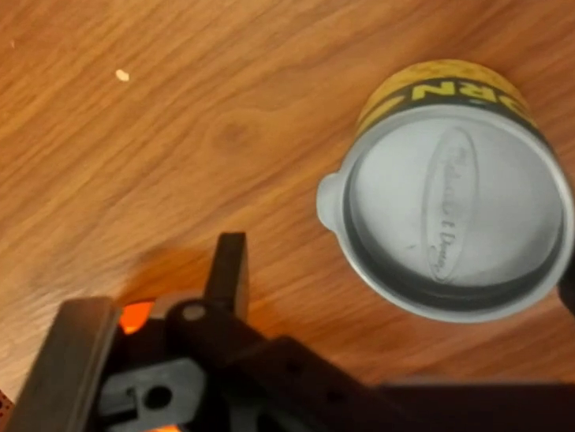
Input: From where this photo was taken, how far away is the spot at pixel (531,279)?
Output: 154 millimeters
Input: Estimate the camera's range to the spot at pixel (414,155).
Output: 151 millimeters
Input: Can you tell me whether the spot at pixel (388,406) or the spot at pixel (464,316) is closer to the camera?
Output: the spot at pixel (388,406)
